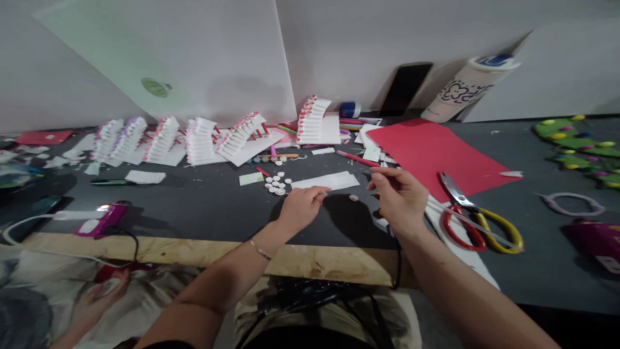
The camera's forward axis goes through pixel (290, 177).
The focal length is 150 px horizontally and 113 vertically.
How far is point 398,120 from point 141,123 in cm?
84.5

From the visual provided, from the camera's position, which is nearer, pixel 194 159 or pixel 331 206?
pixel 331 206

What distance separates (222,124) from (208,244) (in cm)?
47.0

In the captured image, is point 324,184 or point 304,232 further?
point 324,184

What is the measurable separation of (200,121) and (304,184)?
1.313 feet

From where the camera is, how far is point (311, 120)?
443 millimetres

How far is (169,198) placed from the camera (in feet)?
1.369

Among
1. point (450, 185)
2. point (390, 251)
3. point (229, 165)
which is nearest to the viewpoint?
point (390, 251)

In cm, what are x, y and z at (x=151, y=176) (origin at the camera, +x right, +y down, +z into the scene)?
(-38.9, -0.3, 42.6)

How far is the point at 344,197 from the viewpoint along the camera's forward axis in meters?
0.356

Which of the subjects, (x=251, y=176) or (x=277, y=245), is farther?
(x=251, y=176)

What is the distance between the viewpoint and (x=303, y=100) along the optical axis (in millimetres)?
484

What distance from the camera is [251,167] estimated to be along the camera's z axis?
439 millimetres

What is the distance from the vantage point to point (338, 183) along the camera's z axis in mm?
375

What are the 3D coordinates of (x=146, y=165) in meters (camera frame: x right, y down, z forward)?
(-0.476, -0.051, 0.502)

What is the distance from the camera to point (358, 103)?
0.476m

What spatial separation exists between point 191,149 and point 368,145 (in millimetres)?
524

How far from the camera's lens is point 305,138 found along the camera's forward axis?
44.4 cm

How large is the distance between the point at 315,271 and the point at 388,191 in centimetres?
23.4

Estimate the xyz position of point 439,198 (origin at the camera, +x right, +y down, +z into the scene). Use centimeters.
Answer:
(32.5, 6.2, 33.2)

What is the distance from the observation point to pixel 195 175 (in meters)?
0.451

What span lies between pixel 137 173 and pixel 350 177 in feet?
1.878

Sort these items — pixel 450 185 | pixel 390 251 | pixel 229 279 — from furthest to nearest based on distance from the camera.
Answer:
pixel 450 185
pixel 390 251
pixel 229 279
